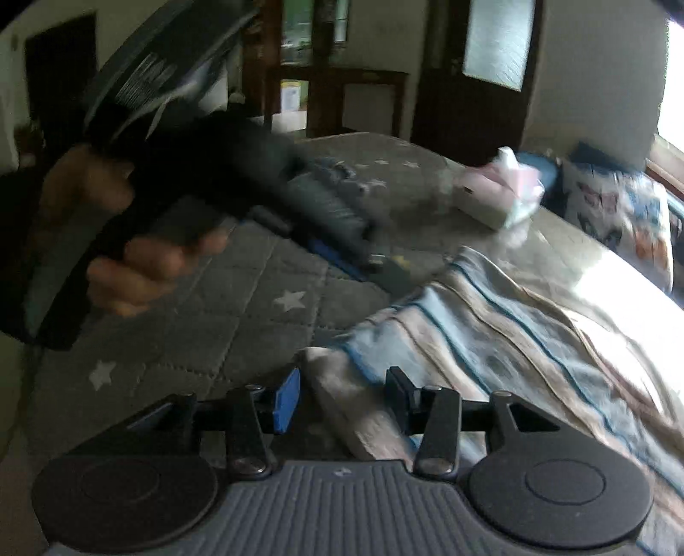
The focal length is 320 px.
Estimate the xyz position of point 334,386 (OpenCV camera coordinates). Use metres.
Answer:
(-0.004, 0.050, 0.172)

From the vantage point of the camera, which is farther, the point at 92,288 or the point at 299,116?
the point at 299,116

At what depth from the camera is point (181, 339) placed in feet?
0.692

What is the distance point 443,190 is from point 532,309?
263 mm

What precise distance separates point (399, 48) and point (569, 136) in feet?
4.714

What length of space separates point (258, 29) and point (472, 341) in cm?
484.6

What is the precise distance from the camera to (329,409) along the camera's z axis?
0.555 feet

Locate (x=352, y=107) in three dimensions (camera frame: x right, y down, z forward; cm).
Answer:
(9.0, -169.4, 249.9)

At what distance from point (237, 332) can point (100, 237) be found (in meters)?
0.127

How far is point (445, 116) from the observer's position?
6.683 ft

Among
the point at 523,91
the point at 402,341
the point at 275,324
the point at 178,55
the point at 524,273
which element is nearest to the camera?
the point at 178,55

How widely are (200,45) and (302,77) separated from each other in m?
2.561

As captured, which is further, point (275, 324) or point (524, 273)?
point (524, 273)

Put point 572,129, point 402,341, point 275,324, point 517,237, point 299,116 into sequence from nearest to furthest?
point 402,341, point 275,324, point 517,237, point 572,129, point 299,116

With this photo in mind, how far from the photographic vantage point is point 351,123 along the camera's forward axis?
2.609 m

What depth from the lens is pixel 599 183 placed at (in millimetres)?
1020

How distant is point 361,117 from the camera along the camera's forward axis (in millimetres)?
2476

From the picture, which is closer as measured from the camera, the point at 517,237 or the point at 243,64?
the point at 517,237

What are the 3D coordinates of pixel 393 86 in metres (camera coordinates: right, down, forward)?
(0.402, -1.650, 2.095)

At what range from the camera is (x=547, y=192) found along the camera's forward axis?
1145 mm

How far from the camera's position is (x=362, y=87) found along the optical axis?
2.306 metres

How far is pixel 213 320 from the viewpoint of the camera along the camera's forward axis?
0.227m

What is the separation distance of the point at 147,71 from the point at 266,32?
4696 mm
